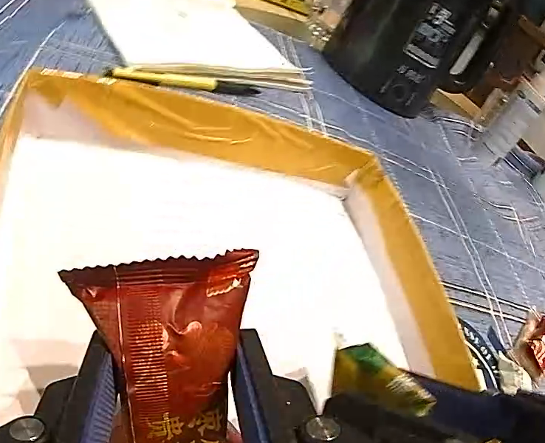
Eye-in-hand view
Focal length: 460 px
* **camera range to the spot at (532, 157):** 67.0 centimetres.
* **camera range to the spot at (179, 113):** 25.0 centimetres.
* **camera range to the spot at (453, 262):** 36.1 centimetres.
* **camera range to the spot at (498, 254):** 42.3 centimetres.
